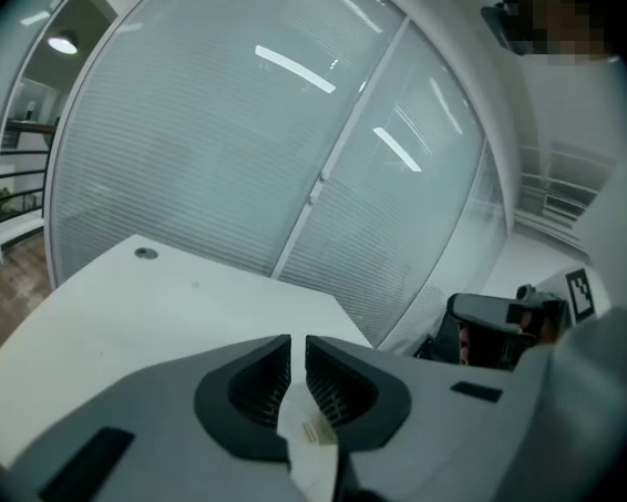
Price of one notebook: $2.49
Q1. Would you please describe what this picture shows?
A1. A gripper with dark fingers holds a pale, elongated object near a white table, with glass panels and blinds behind it.

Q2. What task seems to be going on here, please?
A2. Holding or moving a pale object with a gripper

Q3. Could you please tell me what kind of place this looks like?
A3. An indoor office-like space

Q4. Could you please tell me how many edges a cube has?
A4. 12 edges

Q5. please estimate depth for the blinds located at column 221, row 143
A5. 45.6cm

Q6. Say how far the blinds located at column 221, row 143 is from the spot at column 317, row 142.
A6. 34.5cm

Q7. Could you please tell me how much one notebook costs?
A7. $2.49

